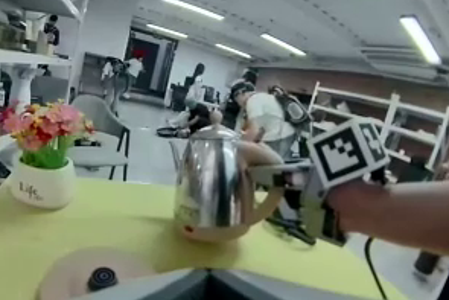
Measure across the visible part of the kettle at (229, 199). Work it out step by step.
Real size ≈ 18.9 cm
Endpoints: (229, 130), (229, 239)
Apparent size = 239 − 130 = 109 px
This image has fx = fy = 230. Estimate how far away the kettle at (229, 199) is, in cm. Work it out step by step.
Depth = focal length × real size ÷ apparent size = 230 × 18.9 ÷ 109 = 39.9 cm
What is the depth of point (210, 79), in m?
5.290
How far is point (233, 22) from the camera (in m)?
4.519
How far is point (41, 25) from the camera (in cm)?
185.5
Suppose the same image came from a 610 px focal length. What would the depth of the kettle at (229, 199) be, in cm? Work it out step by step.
Depth = focal length × real size ÷ apparent size = 610 × 18.9 ÷ 109 = 105.8 cm
